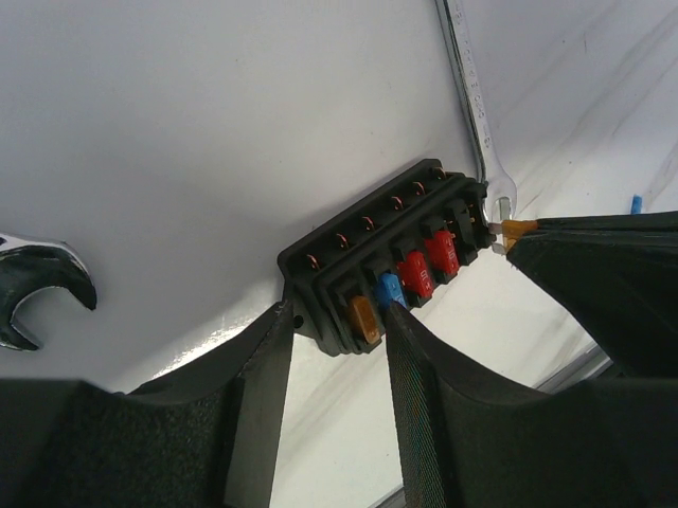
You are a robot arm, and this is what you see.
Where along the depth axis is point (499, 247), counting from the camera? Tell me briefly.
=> Roughly 0.165 m.
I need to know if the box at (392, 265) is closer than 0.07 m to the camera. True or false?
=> False
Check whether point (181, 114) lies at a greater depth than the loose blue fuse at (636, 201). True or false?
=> False
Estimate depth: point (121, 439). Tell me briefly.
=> Roughly 0.040 m.
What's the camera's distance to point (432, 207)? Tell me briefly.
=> Close to 0.173 m.
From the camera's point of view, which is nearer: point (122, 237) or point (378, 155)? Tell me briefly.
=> Closer: point (122, 237)
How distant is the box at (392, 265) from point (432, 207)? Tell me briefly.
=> Approximately 0.032 m.
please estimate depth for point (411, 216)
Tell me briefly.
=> 0.170 m or so.
